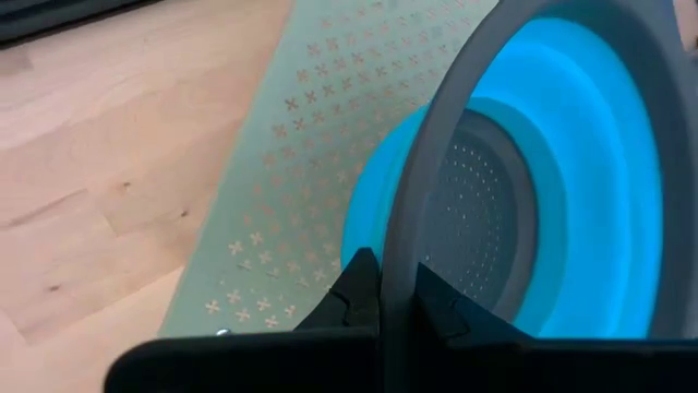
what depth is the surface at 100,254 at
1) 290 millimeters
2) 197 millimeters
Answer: 1) 290 millimeters
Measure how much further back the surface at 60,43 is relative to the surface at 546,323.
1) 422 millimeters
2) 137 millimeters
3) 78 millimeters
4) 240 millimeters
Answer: 3) 78 millimeters
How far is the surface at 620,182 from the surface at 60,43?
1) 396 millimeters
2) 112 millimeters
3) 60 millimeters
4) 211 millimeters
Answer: 1) 396 millimeters
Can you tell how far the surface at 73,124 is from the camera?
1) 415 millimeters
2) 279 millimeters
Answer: 2) 279 millimeters
